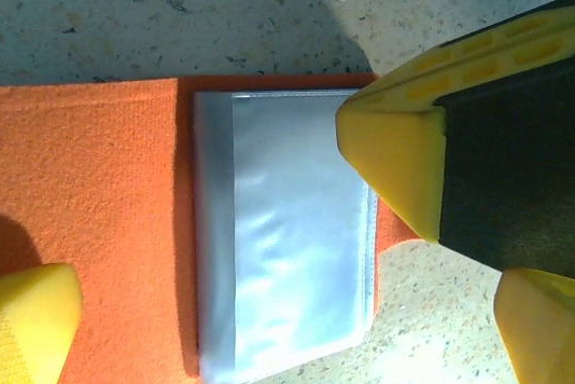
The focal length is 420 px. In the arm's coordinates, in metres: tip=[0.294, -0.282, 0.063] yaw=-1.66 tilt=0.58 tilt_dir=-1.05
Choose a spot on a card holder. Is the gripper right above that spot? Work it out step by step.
Card holder: at (286, 214)
Where the gripper would land: (226, 230)
Gap right in the image ≈ 0.020 m
Gap up in the image ≈ 0.003 m
Image right, in the arm's axes = (cos(yaw), sin(yaw)) = (cos(-1.66), sin(-1.66)) = (-0.089, -0.996)
Image up, in the arm's axes = (-sin(yaw), cos(yaw)) = (0.996, -0.089)
Move = gap right × image right + gap up × image up = 0.020 × (-0.089, -0.996) + 0.003 × (0.996, -0.089) = (0.001, -0.020) m
New position = tip + move = (0.294, -0.282) + (0.001, -0.020) = (0.295, -0.302) m
Length of the move = √(0.001² + (-0.020)²) = 0.02002 m
Lined up (within 0.02 m)? 0.02002 ≥ 0.02, so no
